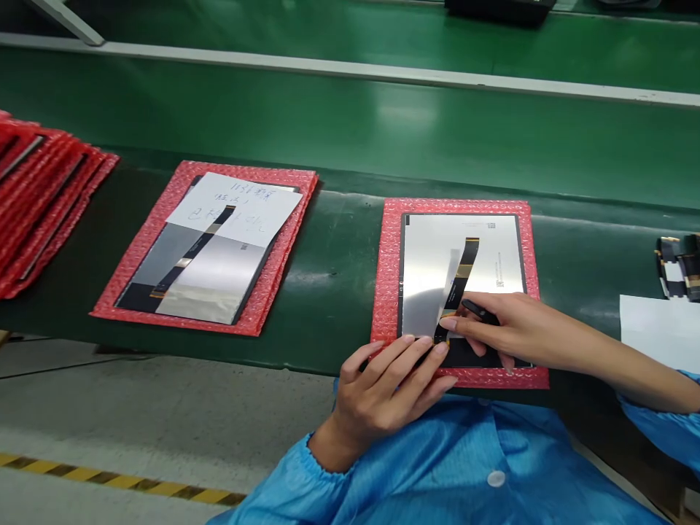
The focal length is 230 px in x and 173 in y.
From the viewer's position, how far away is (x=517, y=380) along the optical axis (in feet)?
0.664

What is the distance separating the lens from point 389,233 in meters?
0.285

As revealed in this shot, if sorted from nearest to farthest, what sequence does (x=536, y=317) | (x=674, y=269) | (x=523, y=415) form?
(x=536, y=317), (x=674, y=269), (x=523, y=415)

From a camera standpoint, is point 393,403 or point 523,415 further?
point 523,415

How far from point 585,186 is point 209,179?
20.99 inches

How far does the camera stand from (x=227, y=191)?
36.9cm

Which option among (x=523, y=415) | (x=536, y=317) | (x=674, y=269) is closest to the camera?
(x=536, y=317)

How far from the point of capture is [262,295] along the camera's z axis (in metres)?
0.313

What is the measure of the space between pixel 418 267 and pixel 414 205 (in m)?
0.110

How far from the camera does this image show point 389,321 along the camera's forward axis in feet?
0.843

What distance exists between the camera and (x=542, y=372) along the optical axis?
0.196 metres

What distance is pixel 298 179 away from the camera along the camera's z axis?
0.346 m

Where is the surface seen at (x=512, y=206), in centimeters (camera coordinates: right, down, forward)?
(20.6, -9.8, 24.9)

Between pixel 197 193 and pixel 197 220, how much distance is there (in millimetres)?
54

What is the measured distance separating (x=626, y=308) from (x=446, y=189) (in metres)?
0.305

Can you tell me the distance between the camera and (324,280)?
30.6 cm

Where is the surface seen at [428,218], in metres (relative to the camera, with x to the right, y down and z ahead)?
(0.097, -0.074, 0.274)

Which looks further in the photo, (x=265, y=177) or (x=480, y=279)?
(x=265, y=177)

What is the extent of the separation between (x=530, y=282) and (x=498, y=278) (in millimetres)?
41

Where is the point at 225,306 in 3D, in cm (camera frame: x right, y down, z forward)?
(-13.6, 6.8, 32.0)

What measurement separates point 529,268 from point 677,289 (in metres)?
0.185

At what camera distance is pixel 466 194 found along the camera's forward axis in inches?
11.27
